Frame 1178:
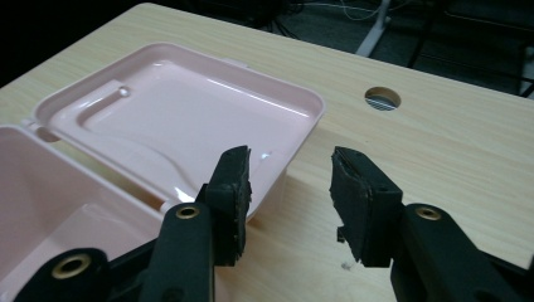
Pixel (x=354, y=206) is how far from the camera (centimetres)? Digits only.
8.0
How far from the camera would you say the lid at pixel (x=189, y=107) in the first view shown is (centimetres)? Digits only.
26.9
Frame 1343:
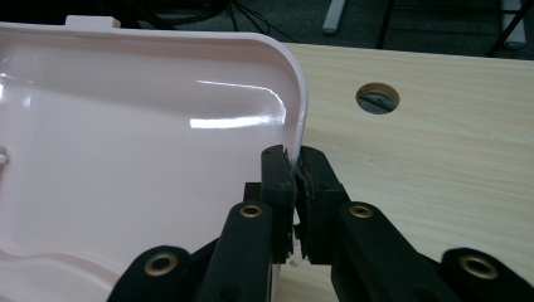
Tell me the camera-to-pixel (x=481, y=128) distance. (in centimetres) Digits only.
28.7
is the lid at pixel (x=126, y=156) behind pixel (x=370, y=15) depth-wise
no
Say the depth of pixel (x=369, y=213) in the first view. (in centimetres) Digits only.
7.2
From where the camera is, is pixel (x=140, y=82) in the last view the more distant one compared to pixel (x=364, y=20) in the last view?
no
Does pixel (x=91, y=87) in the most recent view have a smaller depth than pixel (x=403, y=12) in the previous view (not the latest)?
yes
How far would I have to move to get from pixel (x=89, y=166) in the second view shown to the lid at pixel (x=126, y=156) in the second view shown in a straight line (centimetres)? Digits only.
3.3
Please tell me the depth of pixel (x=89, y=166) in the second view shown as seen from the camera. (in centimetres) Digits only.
20.0
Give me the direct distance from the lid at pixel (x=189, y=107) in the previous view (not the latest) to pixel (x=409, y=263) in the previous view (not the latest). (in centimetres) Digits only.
24.1
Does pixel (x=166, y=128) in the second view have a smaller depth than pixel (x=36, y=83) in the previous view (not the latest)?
yes
